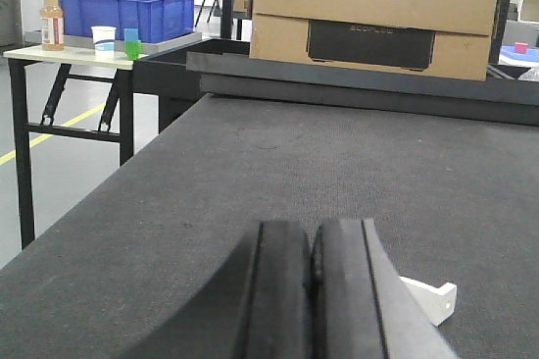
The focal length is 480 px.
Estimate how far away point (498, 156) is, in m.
0.753
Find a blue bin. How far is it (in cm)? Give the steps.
Pixel: (160, 10)
Edges: (60, 5), (193, 17)
Apparent size = sqrt((193 - 60)**2 + (17 - 5)**2) = 134 px
True size ~ 46.8 cm
Depth = focal length * true size / apparent size = 480 * 46.8 / 134 = 167.6 cm
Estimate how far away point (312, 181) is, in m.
0.599
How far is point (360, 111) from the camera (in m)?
0.937
